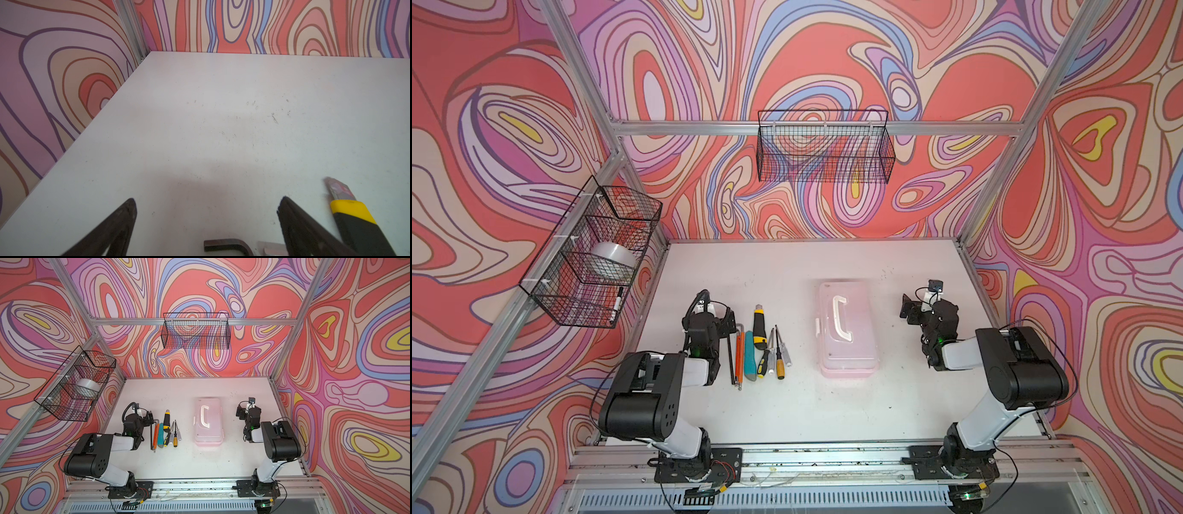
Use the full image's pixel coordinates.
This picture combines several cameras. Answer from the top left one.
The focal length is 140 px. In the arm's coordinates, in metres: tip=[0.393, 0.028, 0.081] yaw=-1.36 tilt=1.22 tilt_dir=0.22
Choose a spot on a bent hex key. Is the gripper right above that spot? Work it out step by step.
Bent hex key: pixel (230, 244)
Going straight down, the gripper lands at: (207, 230)
Offset right in the image ≈ 0.021 m
Offset up in the image ≈ -0.012 m
Image right, in the arm's axes = (cos(yaw), sin(yaw)) = (cos(-1.36), sin(-1.36)) = (0.209, -0.978)
Image up, in the arm's axes = (-sin(yaw), cos(yaw)) = (0.978, 0.209)
Move = offset right × image right + offset up × image up = 0.021 × (0.209, -0.978) + (-0.012) × (0.978, 0.209) = (-0.007, -0.023) m
New position = tip + move = (0.393, 0.028) + (-0.007, -0.023) = (0.386, 0.005) m
Length of the move = √((-0.007)² + (-0.023)²) = 0.024 m
Lined up (within 0.02 m)? 0.024 ≥ 0.02, so no
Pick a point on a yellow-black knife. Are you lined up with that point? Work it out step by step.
Yellow-black knife: pixel (352, 221)
Going straight down, the gripper lands at: (207, 230)
Offset right in the image ≈ 0.134 m
Offset up in the image ≈ 0.001 m
Image right, in the arm's axes = (cos(yaw), sin(yaw)) = (cos(-1.36), sin(-1.36)) = (0.209, -0.978)
Image up, in the arm's axes = (-sin(yaw), cos(yaw)) = (0.978, 0.209)
Move = offset right × image right + offset up × image up = 0.134 × (0.209, -0.978) + 0.001 × (0.978, 0.209) = (0.029, -0.131) m
New position = tip + move = (0.393, 0.028) + (0.029, -0.131) = (0.422, -0.103) m
Length of the move = √(0.029² + (-0.131)²) = 0.134 m
Lined up (within 0.02 m)? 0.134 ≥ 0.02, so no
